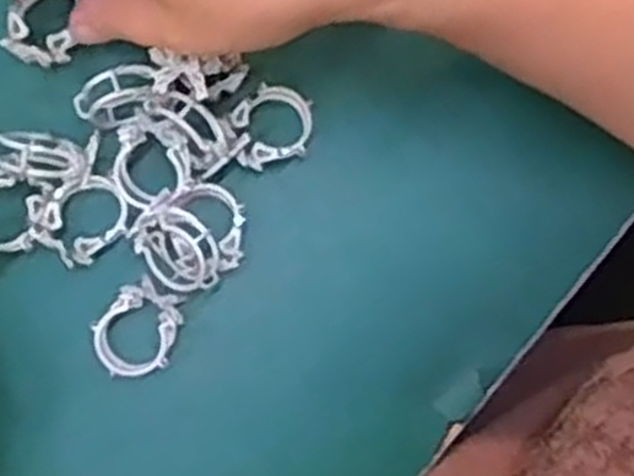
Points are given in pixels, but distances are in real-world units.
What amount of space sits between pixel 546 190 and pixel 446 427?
89 millimetres

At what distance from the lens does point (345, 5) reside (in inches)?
10.00

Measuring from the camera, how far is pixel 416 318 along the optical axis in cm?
32.1

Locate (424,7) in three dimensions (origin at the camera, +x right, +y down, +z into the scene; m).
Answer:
(0.029, -0.062, 0.255)

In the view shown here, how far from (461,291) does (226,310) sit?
0.081 metres

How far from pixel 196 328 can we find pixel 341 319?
0.049 meters

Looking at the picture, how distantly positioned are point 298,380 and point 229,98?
99 millimetres

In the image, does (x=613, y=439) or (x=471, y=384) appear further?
(x=471, y=384)

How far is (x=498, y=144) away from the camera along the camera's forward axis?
329 millimetres

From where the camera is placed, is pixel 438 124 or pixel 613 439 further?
pixel 438 124

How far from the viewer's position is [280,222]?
32.1 cm

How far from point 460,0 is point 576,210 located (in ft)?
0.341

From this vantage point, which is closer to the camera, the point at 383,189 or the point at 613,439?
the point at 613,439

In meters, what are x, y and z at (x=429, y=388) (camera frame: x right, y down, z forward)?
(0.038, 0.051, 0.318)

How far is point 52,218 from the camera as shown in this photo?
12.00 inches

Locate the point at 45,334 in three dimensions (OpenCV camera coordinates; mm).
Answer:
(-89, 32, 309)

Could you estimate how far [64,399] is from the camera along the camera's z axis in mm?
309

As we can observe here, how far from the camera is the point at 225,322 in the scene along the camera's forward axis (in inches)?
12.49

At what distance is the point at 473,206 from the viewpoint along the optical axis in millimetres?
329

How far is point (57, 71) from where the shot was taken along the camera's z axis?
0.322 metres
